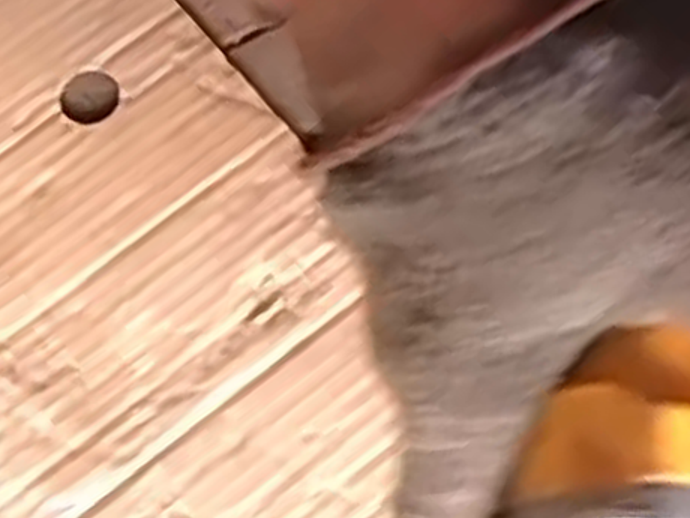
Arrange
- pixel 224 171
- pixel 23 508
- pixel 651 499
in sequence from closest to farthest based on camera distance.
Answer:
pixel 651 499 → pixel 23 508 → pixel 224 171

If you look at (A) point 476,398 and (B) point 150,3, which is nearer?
(A) point 476,398

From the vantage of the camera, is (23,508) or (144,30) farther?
(144,30)

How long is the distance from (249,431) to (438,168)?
0.211 metres

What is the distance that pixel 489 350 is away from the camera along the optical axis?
10.13 inches

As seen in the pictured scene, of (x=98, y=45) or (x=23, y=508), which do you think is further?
(x=98, y=45)

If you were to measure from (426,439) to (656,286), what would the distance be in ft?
0.200

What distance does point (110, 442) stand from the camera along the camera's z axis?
17.05 inches

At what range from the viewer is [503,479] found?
268 millimetres

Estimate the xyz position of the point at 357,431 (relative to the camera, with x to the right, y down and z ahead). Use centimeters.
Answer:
(0.4, 6.7, 44.8)

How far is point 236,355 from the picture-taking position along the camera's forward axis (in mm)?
450

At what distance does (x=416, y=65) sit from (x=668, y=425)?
0.091m

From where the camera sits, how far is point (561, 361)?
261 millimetres

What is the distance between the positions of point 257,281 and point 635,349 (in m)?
0.221

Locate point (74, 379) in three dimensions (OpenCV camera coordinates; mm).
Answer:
(-106, 47, 439)

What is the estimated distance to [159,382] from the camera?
1.454 ft

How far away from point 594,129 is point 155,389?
246 millimetres

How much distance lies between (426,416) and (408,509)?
2.8 cm

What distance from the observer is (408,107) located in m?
0.253

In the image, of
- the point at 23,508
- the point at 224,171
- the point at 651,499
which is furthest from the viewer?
the point at 224,171

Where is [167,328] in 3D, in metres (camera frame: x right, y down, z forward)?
(-0.071, 0.028, 0.449)

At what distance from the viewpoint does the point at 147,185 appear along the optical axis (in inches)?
18.26

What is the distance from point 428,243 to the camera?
26.0 centimetres
